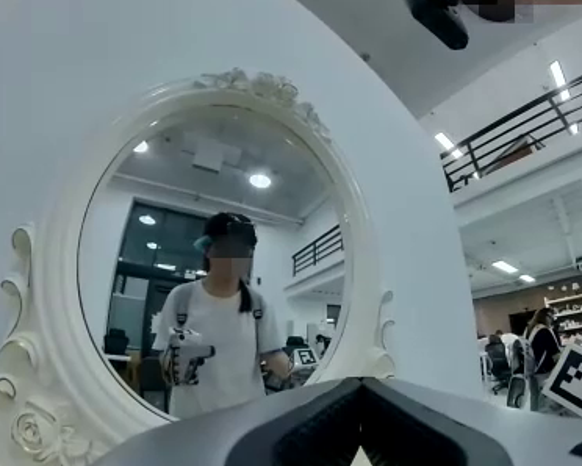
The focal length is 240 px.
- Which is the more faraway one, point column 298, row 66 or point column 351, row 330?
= point column 298, row 66
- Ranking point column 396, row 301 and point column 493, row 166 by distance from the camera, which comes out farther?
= point column 493, row 166
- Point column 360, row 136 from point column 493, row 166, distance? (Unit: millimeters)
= 3264
